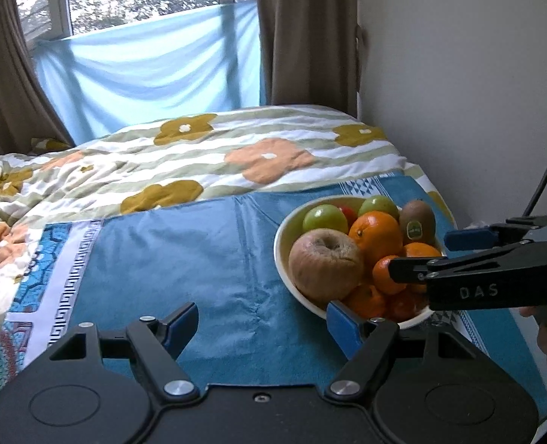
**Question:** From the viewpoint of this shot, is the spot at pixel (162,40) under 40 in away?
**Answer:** no

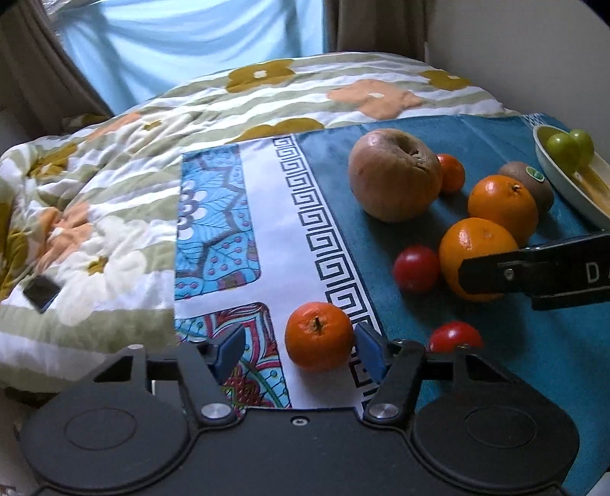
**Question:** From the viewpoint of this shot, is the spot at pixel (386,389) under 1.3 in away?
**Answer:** no

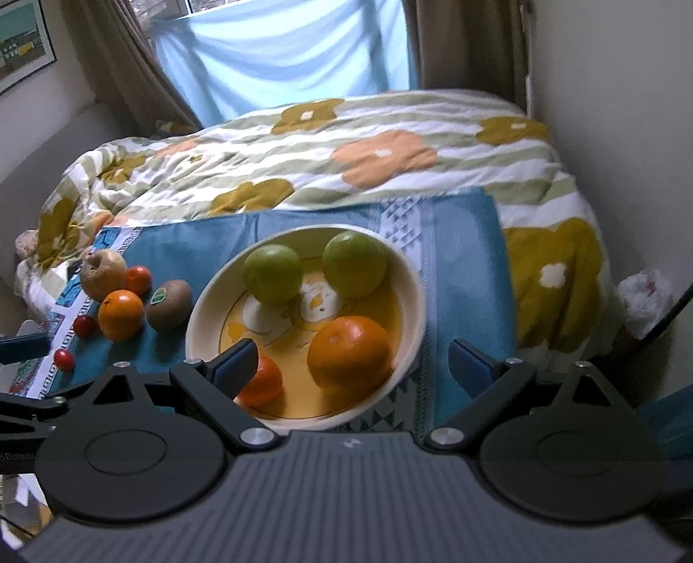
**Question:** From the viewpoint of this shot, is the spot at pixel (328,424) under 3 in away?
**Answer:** no

